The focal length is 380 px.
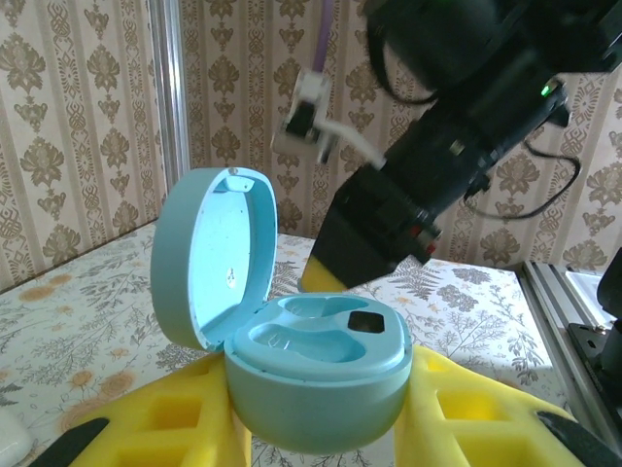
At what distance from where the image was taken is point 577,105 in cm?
59.4

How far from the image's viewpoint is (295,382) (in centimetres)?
6.5

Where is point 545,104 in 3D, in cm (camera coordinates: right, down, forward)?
(13.1, -7.3, 21.2)

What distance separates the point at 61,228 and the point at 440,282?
617 mm

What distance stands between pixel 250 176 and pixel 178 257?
0.03 metres

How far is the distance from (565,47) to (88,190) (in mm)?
687

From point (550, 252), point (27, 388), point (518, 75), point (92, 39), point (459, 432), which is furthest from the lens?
point (550, 252)

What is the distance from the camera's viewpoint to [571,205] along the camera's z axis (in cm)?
64.2

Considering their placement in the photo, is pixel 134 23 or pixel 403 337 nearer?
pixel 403 337

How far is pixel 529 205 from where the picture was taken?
661 millimetres

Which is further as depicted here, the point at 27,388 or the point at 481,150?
the point at 27,388

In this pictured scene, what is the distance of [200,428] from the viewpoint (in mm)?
62

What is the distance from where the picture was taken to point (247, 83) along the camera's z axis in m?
0.74

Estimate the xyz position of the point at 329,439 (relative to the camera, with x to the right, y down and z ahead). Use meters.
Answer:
(0.003, 0.037, 0.068)

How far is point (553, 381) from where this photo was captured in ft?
1.34

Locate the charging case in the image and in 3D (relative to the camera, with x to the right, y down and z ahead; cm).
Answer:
[316,374], at (0.0, 2.4, 6.6)

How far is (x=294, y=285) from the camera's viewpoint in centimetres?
57.5

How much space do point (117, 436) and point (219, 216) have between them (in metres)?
0.05
